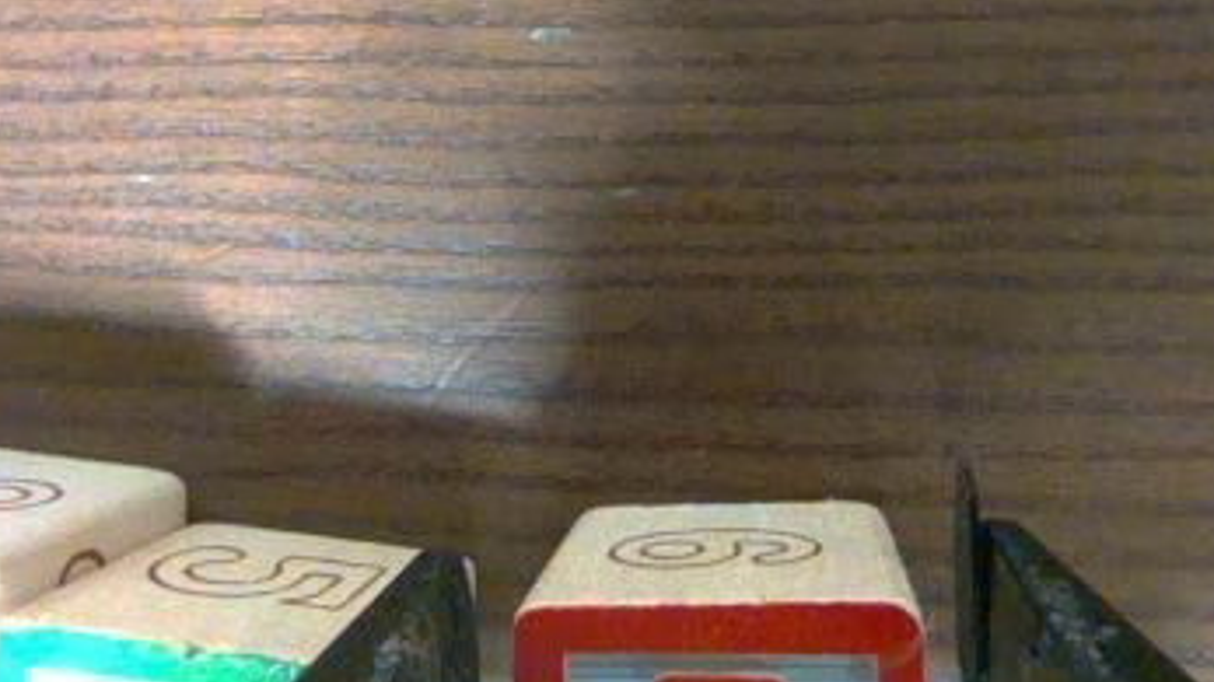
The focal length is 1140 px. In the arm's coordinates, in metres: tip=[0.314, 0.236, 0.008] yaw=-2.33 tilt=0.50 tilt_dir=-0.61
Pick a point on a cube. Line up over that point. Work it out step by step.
Cube: pixel (722, 669)
Going straight down, the gripper lands at: (697, 646)
Gap right in the picture: about 0.004 m
Gap up in the picture: about 0.002 m
Picture right, in the arm's axes = (cos(yaw), sin(yaw)) = (cos(-2.33), sin(-2.33)) = (-0.688, -0.725)
Picture up, in the arm's axes = (-sin(yaw), cos(yaw)) = (0.725, -0.688)
Move = gap right * picture right + gap up * picture up = 0.004 * (-0.688, -0.725) + 0.002 * (0.725, -0.688) = (-0.001, -0.004) m
Goal = tip + move = (0.314, 0.236) + (-0.001, -0.004) = (0.313, 0.232) m
Distance to move = sqrt((-0.001)^2 + (-0.004)^2) = 0.004 m
Lined up already (within 0.02 m)? 0.004 < 0.02, so yes
